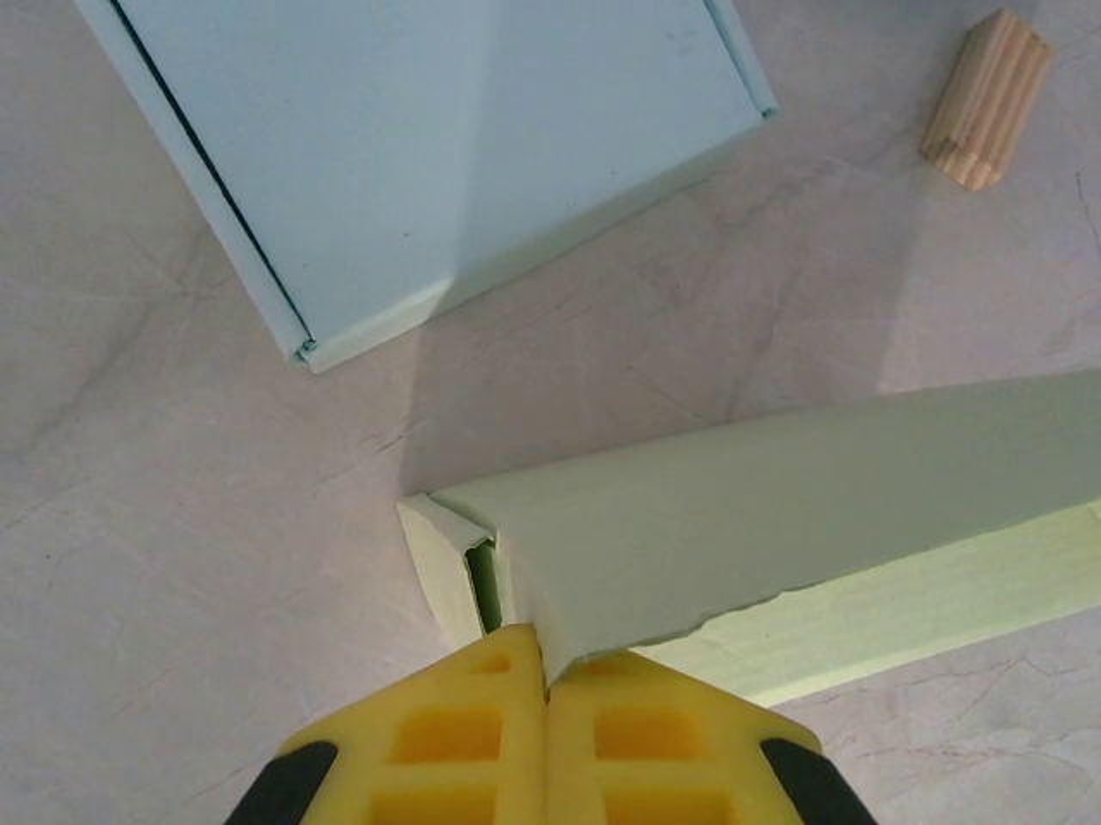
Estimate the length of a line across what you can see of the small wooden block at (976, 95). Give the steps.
Real size ≈ 3.1 cm
Edge pixels: (948, 83), (1025, 116)
Size in the image = √((1025 - 948)² + (116 - 83)²) = 84 px
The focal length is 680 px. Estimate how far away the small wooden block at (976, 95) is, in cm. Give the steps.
Depth = focal length × real size / size in the image = 680 × 3.1 / 84 = 25.1 cm
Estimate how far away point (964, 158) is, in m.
0.25
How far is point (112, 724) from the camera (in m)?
0.18
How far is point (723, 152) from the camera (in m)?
0.20
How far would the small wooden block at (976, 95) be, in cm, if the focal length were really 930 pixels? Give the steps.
Depth = focal length × real size / size in the image = 930 × 3.1 / 84 = 34.3 cm
